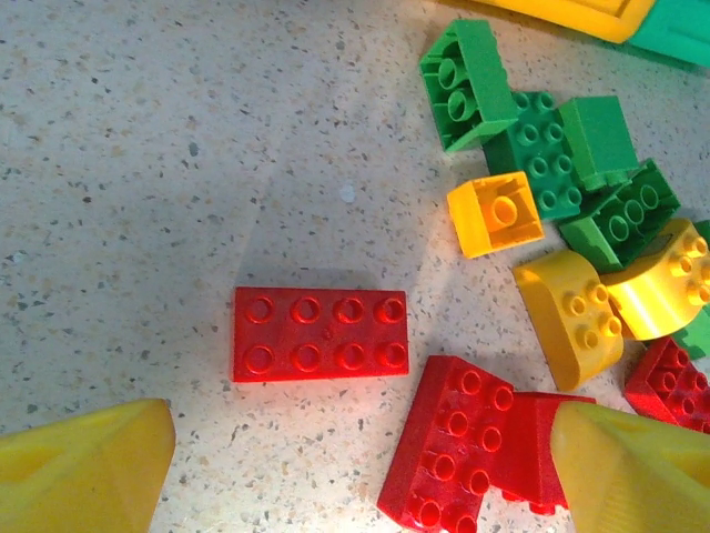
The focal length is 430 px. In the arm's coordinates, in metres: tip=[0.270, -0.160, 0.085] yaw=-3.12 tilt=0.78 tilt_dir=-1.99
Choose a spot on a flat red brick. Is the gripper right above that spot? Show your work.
Flat red brick: at (320, 334)
Going straight down, the gripper lands at: (283, 397)
Error right in the image: about 0.007 m
Error up in the image: about 0.023 m
Image right, in the arm's axes = (cos(yaw), sin(yaw)) = (cos(-3.12), sin(-3.12)) = (-1.000, -0.022)
Image up, in the arm's axes = (-sin(yaw), cos(yaw)) = (0.022, -1.000)
Move = error right * image right + error up * image up = 0.007 * (-1.000, -0.022) + 0.023 * (0.022, -1.000) = (-0.006, -0.023) m
Goal = tip + move = (0.270, -0.160) + (-0.006, -0.023) = (0.264, -0.183) m
Distance to move = sqrt((-0.006)^2 + (-0.023)^2) = 0.024 m
Lined up (within 0.02 m)? 0.024 >= 0.02, so no
